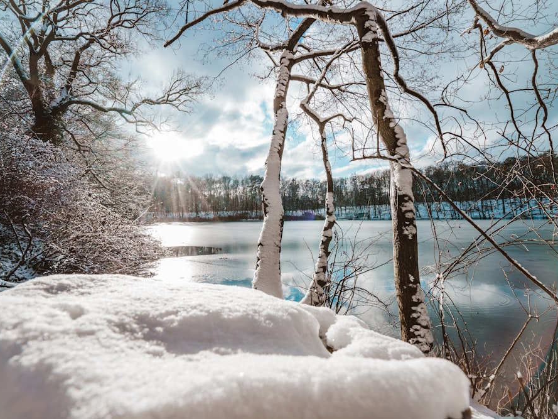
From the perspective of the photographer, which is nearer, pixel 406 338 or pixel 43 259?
pixel 406 338

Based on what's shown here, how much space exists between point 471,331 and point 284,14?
31.4ft

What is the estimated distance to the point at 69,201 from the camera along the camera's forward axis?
23.6ft

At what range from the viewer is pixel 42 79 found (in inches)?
396

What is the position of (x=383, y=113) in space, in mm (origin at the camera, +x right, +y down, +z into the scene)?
(1085, -1001, 2647)

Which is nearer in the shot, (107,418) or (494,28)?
(107,418)

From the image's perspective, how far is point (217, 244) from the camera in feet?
71.3

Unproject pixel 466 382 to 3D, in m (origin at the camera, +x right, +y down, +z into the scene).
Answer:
(0.45, 0.41, 0.61)

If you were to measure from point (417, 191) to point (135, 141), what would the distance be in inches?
516

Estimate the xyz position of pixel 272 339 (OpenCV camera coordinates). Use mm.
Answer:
(-21, 396, 769)

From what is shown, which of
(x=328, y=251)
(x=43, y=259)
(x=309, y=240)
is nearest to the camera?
(x=328, y=251)

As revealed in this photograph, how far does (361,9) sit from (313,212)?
54.9 metres

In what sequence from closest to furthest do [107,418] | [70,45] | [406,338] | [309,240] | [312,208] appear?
[107,418]
[406,338]
[70,45]
[309,240]
[312,208]

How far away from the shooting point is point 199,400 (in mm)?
441

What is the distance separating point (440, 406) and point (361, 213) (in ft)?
155

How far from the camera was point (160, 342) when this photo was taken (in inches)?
26.5

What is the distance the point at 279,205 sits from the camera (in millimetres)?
3516

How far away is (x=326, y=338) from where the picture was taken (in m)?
1.04

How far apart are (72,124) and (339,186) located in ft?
165

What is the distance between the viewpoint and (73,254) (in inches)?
284

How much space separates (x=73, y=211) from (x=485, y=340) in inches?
489

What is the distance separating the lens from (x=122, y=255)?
8.50 m

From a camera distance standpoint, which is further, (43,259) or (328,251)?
(43,259)
